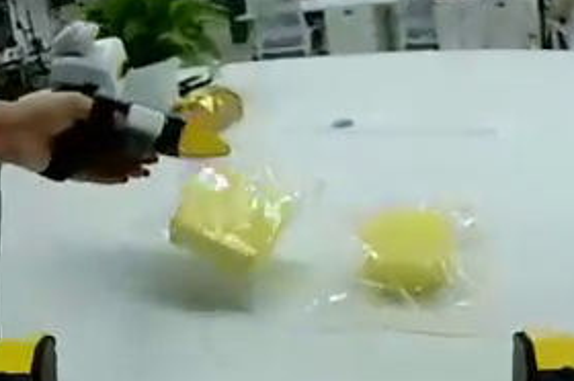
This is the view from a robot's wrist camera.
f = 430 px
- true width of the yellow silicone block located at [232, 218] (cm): 9.1
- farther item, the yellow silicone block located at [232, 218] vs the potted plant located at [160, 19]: potted plant
